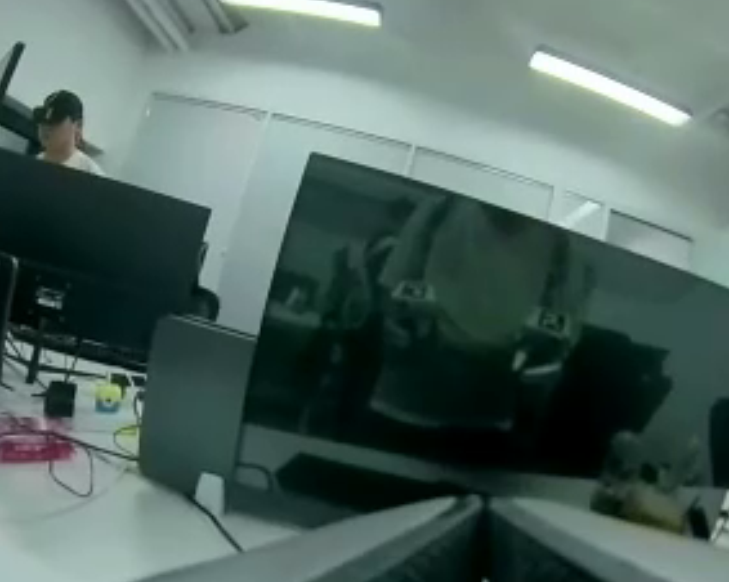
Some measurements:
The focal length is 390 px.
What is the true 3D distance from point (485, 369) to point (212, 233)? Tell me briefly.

Somewhere around 320.3 cm.

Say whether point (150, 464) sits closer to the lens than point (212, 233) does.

Yep

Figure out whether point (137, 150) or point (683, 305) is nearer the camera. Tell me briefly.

I'd say point (683, 305).

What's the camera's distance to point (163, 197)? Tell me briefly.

Maybe 95.6 cm.

